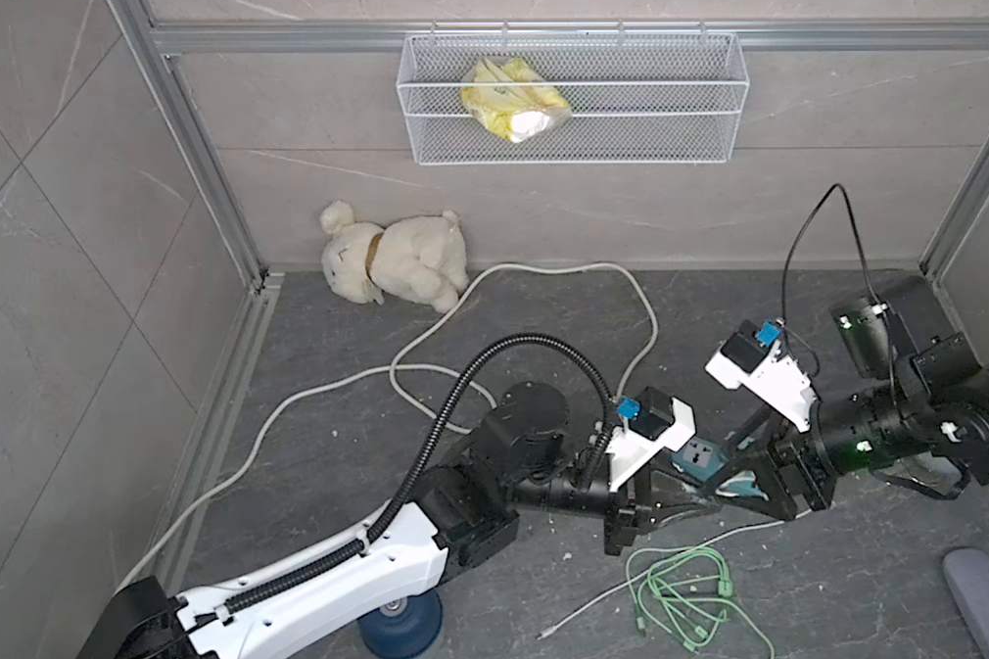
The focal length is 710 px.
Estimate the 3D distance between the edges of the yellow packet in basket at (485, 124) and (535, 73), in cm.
10.1
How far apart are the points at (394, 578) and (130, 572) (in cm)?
54.7
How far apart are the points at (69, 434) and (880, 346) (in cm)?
86.3
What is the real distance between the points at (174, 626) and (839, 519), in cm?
79.4
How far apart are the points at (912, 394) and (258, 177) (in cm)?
100.5
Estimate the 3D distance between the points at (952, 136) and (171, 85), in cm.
112.4
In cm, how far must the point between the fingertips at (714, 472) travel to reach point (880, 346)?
19.2
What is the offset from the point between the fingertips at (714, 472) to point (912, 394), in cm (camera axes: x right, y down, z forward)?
10.3, -8.3, -14.7
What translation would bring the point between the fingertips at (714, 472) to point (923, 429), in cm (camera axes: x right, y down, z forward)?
10.6, -6.0, -15.6
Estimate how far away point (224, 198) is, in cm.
113.5
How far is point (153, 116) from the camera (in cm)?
98.6
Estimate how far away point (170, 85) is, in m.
0.975
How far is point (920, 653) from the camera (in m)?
0.834
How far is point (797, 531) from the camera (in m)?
0.932
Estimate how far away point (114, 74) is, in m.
0.904
